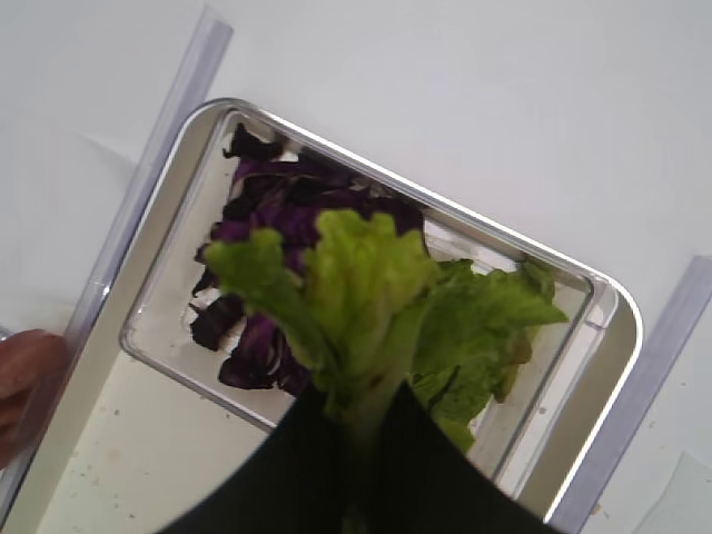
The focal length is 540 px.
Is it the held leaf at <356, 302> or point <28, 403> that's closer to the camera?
It looks like the held leaf at <356, 302> is nearer.

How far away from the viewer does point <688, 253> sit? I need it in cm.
It's 27.8cm away.

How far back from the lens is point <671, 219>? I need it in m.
Estimated at 0.278m.

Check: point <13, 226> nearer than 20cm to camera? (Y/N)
N

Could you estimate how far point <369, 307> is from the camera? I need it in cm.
Depth: 11.0cm.

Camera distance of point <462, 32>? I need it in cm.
Point <462, 32> sits about 29.0cm away.

